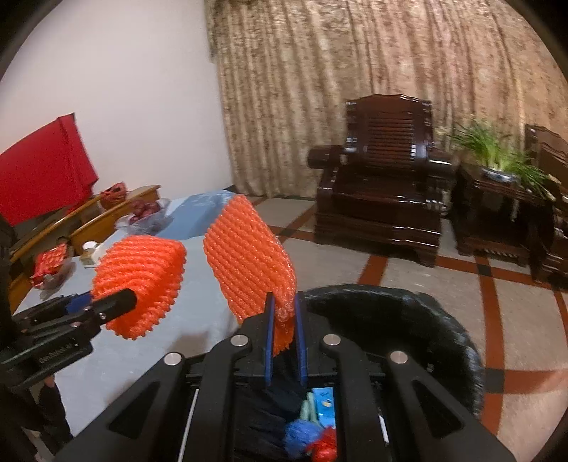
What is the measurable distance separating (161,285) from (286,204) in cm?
213.3

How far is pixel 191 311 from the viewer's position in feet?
1.181

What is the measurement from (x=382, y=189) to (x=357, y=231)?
1.006ft

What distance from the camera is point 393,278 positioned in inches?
40.89

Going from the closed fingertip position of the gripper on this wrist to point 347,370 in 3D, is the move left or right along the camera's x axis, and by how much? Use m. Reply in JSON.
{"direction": "right", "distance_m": 0.019}

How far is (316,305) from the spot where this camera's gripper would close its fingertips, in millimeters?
205

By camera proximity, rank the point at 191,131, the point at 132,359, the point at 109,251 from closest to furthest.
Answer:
the point at 109,251 < the point at 132,359 < the point at 191,131

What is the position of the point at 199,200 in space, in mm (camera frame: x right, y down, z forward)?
(-426, -206, 1026)

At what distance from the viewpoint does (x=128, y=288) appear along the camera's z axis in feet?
0.456

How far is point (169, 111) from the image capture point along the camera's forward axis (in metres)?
1.714

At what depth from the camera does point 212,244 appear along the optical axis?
187mm

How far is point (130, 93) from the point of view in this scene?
127.7cm

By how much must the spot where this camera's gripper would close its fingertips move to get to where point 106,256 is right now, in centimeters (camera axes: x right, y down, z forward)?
(-17.3, -2.2, 2.9)

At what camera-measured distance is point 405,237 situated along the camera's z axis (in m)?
1.076

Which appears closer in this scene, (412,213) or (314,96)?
(412,213)

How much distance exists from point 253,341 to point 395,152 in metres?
1.719

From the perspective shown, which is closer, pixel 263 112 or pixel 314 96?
pixel 314 96

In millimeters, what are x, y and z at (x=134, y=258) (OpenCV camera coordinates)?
(-136, 15, 164)

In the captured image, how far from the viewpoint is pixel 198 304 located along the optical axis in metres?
0.376

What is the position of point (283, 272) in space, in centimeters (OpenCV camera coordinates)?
(-0.1, 1.8, 12.9)

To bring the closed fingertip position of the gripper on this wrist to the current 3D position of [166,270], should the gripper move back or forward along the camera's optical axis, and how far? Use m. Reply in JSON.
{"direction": "forward", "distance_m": 0.044}

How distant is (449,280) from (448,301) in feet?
0.544

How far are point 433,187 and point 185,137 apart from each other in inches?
89.58

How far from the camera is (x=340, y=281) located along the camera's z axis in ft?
3.616

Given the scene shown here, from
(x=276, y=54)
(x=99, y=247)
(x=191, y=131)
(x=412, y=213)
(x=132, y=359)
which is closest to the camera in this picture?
(x=132, y=359)

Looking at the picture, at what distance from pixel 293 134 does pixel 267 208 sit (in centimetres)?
81.5

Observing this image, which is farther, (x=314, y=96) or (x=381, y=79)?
(x=314, y=96)
